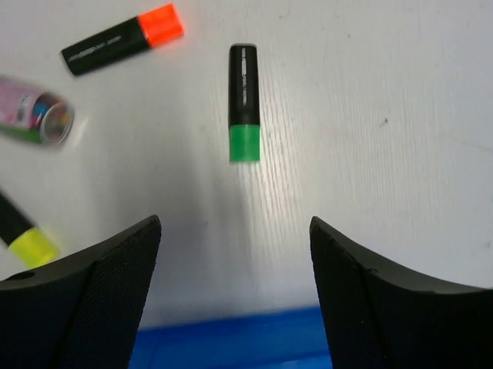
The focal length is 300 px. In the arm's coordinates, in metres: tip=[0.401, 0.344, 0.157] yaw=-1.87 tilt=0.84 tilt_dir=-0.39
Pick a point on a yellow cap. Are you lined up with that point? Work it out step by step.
Yellow cap: pixel (31, 246)
Going straight down, the gripper lands at: (225, 198)
Offset right in the image ≈ -0.170 m
Offset up in the image ≈ -0.041 m
Image right, in the arm's axes = (cos(yaw), sin(yaw)) = (cos(-1.87), sin(-1.87)) = (-0.295, -0.956)
Image up, in the arm's axes = (-sin(yaw), cos(yaw)) = (0.956, -0.295)
Move = offset right × image right + offset up × image up = -0.170 × (-0.295, -0.956) + (-0.041) × (0.956, -0.295) = (0.011, 0.175) m
Target = tip + move = (0.401, 0.344) + (0.011, 0.175) = (0.412, 0.519) m
Length of the move = √(0.011² + 0.175²) = 0.175 m
Lined up (within 0.02 m)? 0.175 ≥ 0.02, so no
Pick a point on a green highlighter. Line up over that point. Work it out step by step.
Green highlighter: pixel (243, 119)
Going straight down, the gripper lands at: (225, 198)
Offset right in the image ≈ 0.015 m
Offset up in the image ≈ 0.071 m
Image right, in the arm's axes = (cos(yaw), sin(yaw)) = (cos(-1.87), sin(-1.87)) = (-0.295, -0.956)
Image up, in the arm's axes = (-sin(yaw), cos(yaw)) = (0.956, -0.295)
Move = offset right × image right + offset up × image up = 0.015 × (-0.295, -0.956) + 0.071 × (0.956, -0.295) = (0.063, -0.035) m
Target = tip + move = (0.401, 0.344) + (0.063, -0.035) = (0.464, 0.309) m
Length of the move = √(0.063² + (-0.035)²) = 0.072 m
Already lined up (within 0.02 m)? 0.072 ≥ 0.02, so no
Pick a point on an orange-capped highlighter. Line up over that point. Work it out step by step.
Orange-capped highlighter: pixel (149, 30)
Going straight down, the gripper lands at: (225, 198)
Offset right in the image ≈ -0.065 m
Offset up in the image ≈ 0.144 m
Image right, in the arm's axes = (cos(yaw), sin(yaw)) = (cos(-1.87), sin(-1.87)) = (-0.295, -0.956)
Image up, in the arm's axes = (-sin(yaw), cos(yaw)) = (0.956, -0.295)
Move = offset right × image right + offset up × image up = -0.065 × (-0.295, -0.956) + 0.144 × (0.956, -0.295) = (0.157, 0.020) m
Target = tip + move = (0.401, 0.344) + (0.157, 0.020) = (0.558, 0.364) m
Length of the move = √(0.157² + 0.020²) = 0.158 m
Already lined up (within 0.02 m)? 0.158 ≥ 0.02, so no
